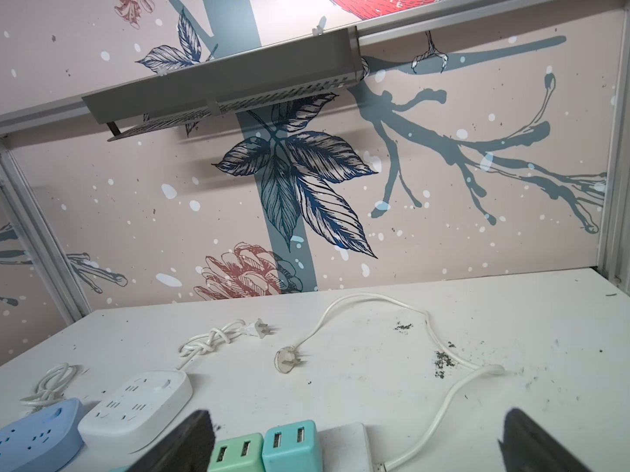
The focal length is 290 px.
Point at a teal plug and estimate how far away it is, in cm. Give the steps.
Pixel: (293, 460)
Edges: (264, 467), (321, 452)
Apparent size = √((321 - 264)² + (467 - 452)²) = 59 px
Actual size ≈ 4.3 cm
Distance from the camera = focal length · actual size / apparent size = 290 · 4.3 / 59 = 21.1 cm
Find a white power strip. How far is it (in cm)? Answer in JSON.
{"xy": [128, 418], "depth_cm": 33.9}
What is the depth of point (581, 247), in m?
0.547
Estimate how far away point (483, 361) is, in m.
0.368
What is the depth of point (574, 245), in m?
0.548
